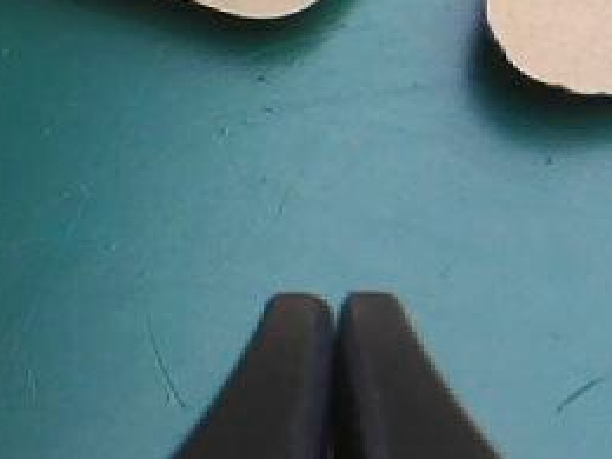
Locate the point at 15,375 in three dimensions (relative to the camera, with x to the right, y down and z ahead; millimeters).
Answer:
(-57, 28, 236)

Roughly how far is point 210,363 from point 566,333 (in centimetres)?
7.1

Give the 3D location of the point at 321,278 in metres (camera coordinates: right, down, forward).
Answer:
(0.003, 0.010, 0.243)

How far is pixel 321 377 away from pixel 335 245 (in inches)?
5.65

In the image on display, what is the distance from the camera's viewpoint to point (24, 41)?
10.21 inches

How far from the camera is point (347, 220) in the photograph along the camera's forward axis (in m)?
0.246

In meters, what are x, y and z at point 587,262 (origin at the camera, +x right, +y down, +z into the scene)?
(0.058, 0.007, 0.242)

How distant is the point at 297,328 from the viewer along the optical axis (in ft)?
0.362

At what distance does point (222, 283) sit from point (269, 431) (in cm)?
15.1

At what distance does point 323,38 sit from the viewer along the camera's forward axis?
0.260 m

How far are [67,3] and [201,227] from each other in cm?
6.3

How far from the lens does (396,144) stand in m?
0.252

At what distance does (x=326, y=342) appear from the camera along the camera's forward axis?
10.7 centimetres

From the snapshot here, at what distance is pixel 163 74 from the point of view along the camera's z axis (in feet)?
0.844

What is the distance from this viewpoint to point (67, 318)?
0.787 ft

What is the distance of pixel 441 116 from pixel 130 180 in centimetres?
6.9

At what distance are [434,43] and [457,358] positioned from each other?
0.071m

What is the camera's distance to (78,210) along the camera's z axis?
0.811 ft
